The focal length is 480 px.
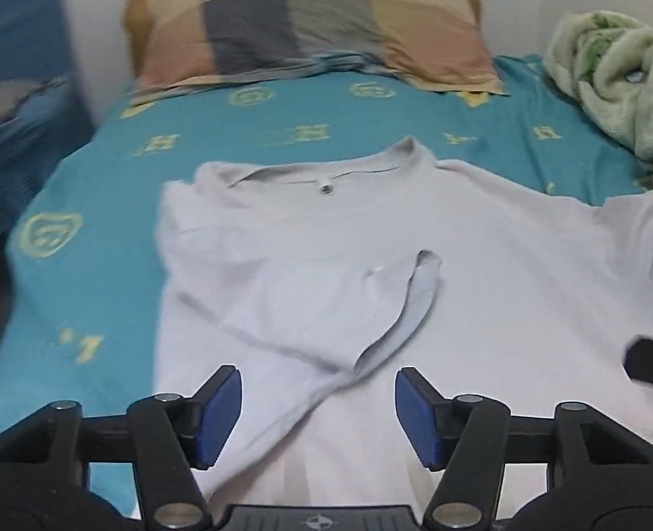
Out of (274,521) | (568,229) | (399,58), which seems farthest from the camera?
(399,58)

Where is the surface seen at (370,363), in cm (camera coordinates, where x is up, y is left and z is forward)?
(-6.1, -2.8, 29.5)

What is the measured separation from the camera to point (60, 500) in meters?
0.057

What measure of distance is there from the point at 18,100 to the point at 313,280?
0.838 meters

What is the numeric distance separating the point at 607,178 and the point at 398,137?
285 mm

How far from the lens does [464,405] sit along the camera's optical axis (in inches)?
4.15

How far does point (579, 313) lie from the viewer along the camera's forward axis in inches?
13.19

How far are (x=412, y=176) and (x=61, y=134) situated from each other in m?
0.695

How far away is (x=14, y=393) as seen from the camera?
0.941 ft

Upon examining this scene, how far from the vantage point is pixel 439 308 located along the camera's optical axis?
1.109ft

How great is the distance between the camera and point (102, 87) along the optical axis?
3.524ft

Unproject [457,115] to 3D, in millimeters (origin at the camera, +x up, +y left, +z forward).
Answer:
(237, -207, 706)

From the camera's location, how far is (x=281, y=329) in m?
0.307

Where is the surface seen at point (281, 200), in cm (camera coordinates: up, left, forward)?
(6.3, 4.4, 46.2)

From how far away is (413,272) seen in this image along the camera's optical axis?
1.088 feet

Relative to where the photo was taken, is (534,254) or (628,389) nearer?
(628,389)

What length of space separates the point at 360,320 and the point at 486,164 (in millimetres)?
353

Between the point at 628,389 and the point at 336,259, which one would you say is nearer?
the point at 628,389

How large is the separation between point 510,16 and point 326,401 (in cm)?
125.3

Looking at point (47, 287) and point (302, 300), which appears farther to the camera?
point (47, 287)

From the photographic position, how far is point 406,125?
63.7cm

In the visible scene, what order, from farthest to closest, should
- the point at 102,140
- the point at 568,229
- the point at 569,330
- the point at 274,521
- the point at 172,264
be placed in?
the point at 102,140 > the point at 568,229 > the point at 172,264 > the point at 569,330 > the point at 274,521

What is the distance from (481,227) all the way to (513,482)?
0.258 meters
